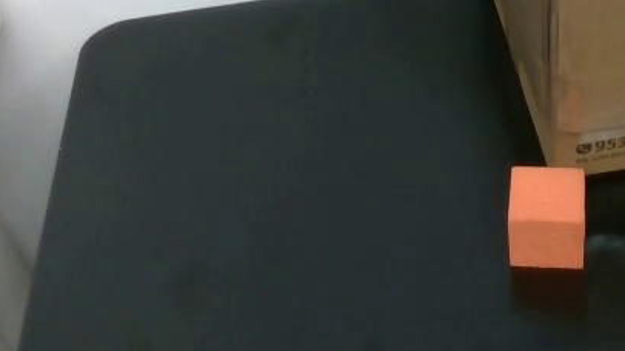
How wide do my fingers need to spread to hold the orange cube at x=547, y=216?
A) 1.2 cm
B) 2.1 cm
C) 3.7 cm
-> C
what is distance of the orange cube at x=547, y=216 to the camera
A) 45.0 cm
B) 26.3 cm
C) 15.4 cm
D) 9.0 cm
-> A
